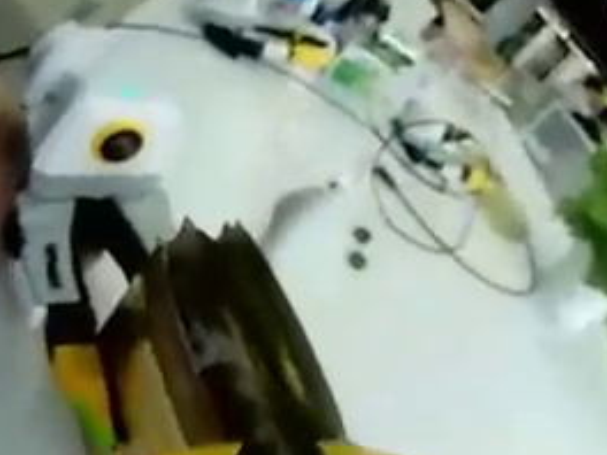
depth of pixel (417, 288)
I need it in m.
approximately 0.568 m

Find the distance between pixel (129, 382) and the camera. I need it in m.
approximately 0.181 m

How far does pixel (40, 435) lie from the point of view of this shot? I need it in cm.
approximately 22.4 cm

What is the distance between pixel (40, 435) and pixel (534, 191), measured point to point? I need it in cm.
approximately 132.5 cm

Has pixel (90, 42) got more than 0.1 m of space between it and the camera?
yes

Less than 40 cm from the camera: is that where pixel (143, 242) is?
yes

